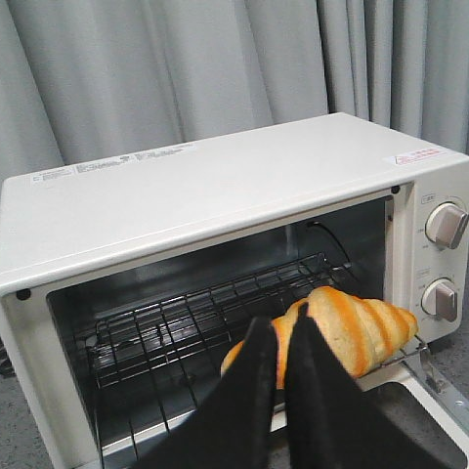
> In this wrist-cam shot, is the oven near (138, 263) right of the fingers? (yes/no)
No.
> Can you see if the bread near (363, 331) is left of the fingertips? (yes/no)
No.
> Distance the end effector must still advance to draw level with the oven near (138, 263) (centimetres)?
17.4 cm.
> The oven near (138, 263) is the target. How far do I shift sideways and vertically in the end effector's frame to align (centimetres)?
8.7 cm left and 6.1 cm down.
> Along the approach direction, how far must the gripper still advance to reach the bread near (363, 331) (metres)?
0.191 m.
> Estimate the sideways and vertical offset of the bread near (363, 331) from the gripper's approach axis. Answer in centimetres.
6.0 cm right and 12.4 cm down.
